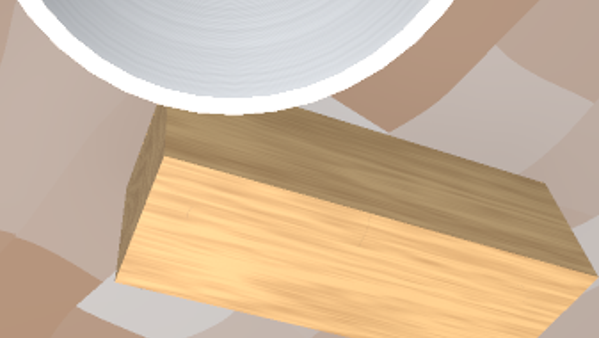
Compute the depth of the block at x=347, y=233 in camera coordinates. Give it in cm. Roughly 21.2 cm
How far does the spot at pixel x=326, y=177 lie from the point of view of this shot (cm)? Roughly 21.3 cm
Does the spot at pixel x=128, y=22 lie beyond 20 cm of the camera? No
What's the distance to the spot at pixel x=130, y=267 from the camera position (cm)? Roughly 21.2 cm
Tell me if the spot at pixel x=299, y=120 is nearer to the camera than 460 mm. Yes
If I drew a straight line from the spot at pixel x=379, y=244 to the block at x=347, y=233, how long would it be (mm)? Roughly 11 mm
